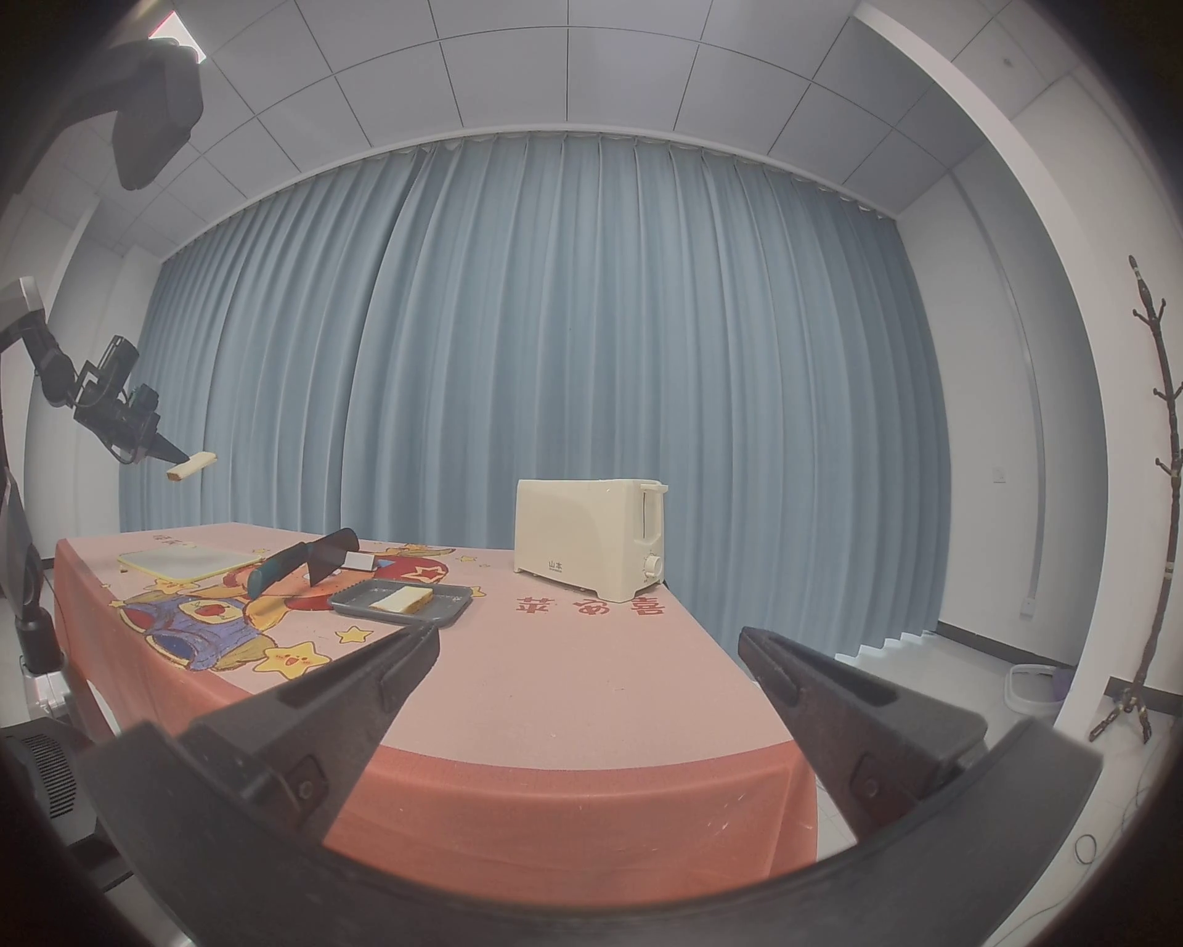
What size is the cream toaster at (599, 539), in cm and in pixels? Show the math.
Physical size ~ 23.8 cm
Edge pixels: (515, 535), (663, 542)
Size in the image = sqrt((663 - 515)**2 + (542 - 535)**2) = 148 px
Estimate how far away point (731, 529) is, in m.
1.242
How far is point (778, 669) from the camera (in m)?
0.076
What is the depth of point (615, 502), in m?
0.416
